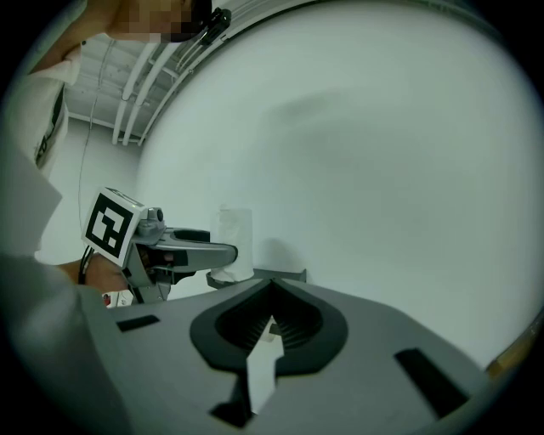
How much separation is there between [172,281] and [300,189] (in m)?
0.269

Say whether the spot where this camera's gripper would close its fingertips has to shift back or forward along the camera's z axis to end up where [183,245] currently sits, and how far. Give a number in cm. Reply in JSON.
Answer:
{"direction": "forward", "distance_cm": 2.2}

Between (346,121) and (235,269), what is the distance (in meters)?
0.320

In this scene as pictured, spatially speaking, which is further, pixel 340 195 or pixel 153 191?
pixel 153 191

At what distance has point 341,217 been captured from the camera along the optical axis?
0.655 feet

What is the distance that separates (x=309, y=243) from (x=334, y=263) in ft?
0.183

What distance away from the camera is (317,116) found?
220 mm

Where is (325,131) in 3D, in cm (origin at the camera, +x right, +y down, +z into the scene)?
(10.2, -16.5, 21.3)

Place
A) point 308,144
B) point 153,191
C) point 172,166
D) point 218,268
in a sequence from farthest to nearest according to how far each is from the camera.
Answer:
point 153,191 > point 172,166 > point 308,144 > point 218,268

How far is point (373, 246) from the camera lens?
6.82 inches

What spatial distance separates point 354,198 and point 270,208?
15.5 cm

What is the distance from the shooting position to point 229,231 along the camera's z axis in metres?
0.167

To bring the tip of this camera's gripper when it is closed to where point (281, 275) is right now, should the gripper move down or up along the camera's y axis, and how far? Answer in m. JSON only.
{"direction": "down", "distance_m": 0.058}

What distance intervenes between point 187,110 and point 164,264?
2.812 feet

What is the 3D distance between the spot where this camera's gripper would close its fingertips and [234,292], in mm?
38

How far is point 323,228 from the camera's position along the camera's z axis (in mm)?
212

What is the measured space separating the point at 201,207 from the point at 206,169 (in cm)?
12.2

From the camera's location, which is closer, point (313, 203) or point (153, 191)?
point (313, 203)

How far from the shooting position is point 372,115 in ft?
0.557

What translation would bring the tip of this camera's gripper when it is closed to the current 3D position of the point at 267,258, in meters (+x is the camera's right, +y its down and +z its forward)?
(-0.004, 0.035, 0.152)

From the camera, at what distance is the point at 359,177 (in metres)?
0.187

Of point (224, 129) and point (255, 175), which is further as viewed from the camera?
point (224, 129)

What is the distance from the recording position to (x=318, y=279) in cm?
21.1

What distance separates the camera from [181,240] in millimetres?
140

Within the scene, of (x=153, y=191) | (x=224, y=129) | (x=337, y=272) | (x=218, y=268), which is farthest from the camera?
(x=153, y=191)

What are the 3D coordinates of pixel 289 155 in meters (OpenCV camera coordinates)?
(0.034, -0.122, 0.245)

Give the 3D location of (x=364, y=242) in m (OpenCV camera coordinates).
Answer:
(0.149, 0.043, 0.181)
